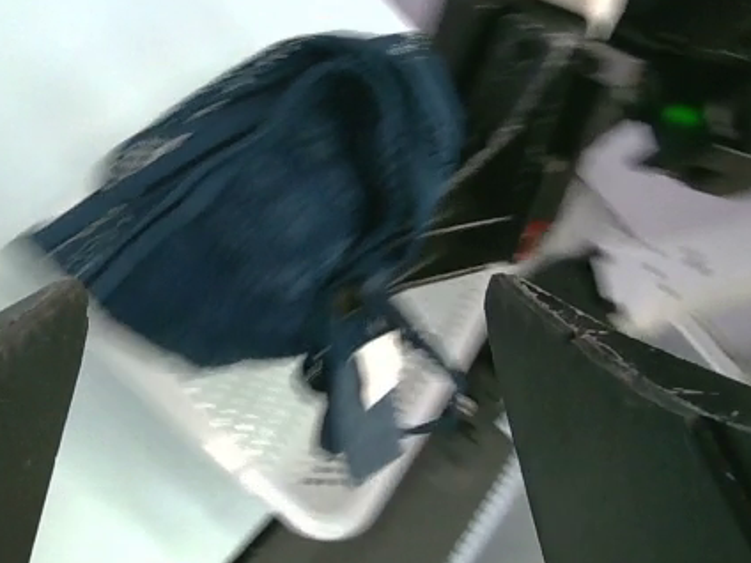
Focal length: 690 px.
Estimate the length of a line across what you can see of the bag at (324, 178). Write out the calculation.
Actual size ≈ 13.9 cm
Edges: (200, 365), (419, 37)
Size in the image = √((419 - 200)² + (365 - 37)²) = 394 px
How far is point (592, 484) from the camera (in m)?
0.10
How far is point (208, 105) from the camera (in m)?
0.22
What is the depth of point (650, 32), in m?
0.29
